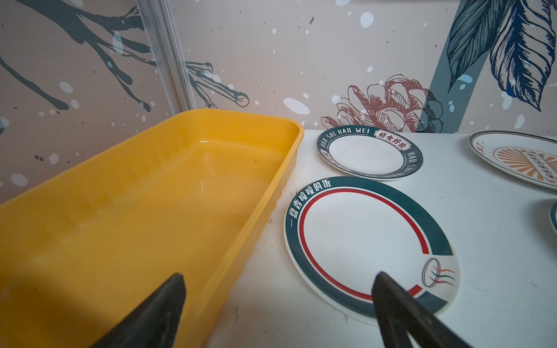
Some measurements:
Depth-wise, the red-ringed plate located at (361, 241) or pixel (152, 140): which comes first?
The red-ringed plate located at (361, 241).
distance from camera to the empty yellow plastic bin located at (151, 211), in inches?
10.7 in.
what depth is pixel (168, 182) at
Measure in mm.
318 mm.
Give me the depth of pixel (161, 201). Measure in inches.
11.3 in.
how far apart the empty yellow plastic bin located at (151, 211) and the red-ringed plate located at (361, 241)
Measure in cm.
28.0 cm.
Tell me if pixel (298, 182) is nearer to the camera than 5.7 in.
No.
